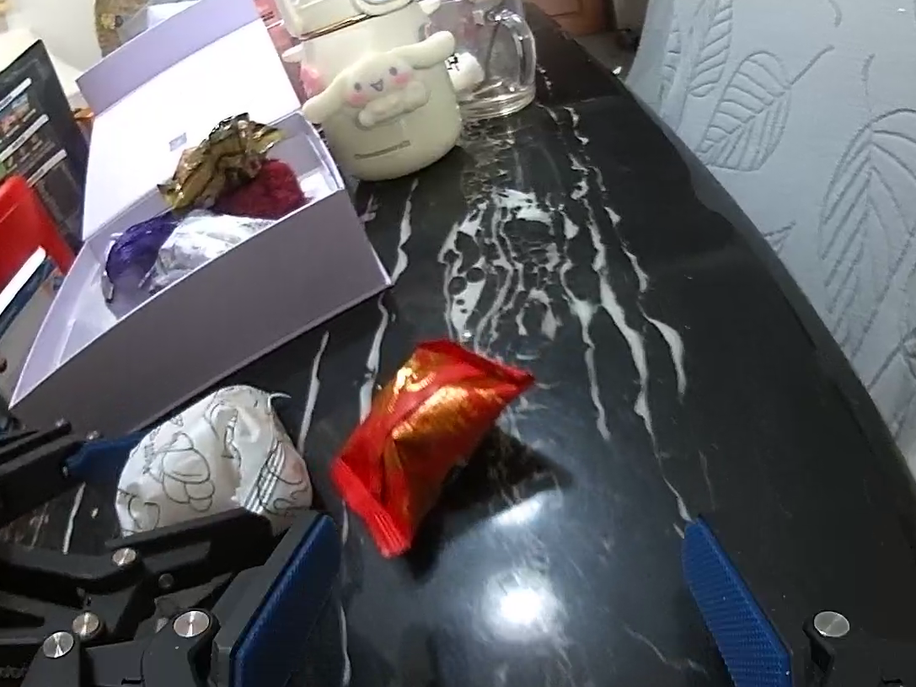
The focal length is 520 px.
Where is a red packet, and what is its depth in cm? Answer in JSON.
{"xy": [436, 410], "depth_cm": 14.6}
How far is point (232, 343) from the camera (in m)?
0.23
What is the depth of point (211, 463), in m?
0.14
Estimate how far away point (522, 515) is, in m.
0.15
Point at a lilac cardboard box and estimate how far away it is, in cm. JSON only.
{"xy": [99, 373], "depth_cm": 19.6}
